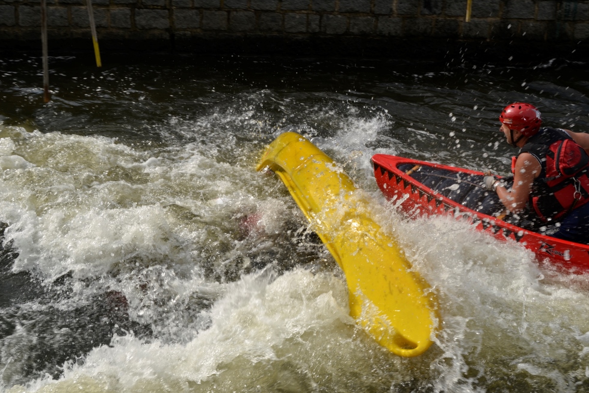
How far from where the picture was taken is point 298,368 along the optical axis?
3240 millimetres

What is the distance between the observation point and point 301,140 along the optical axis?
5113mm

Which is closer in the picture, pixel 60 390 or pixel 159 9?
pixel 60 390

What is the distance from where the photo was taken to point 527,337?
3.47 metres

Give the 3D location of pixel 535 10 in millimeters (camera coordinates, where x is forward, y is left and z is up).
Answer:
(8513, -3673, 2837)

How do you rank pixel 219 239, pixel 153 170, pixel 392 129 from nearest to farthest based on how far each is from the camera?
pixel 219 239 → pixel 153 170 → pixel 392 129

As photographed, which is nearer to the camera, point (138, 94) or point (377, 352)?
point (377, 352)

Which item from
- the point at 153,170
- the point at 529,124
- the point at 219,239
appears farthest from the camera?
the point at 153,170

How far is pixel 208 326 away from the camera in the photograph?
3507 mm

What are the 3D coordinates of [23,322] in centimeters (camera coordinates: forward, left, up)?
(348, 170, -79)

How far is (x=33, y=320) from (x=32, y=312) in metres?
0.08

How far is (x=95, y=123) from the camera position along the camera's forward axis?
6.38m

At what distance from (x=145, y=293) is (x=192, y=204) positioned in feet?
4.17

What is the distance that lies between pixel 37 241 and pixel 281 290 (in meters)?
1.97

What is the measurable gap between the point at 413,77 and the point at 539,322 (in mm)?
5235

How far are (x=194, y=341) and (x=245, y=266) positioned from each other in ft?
2.93

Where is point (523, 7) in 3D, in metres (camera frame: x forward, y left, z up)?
(8.51, -3.50, 2.88)

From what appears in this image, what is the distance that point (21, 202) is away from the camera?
468 centimetres

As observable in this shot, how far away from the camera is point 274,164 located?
515 centimetres

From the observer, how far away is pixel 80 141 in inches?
232

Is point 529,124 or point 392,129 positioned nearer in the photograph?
point 529,124

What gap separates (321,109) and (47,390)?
192 inches

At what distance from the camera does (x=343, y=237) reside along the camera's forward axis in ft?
12.8
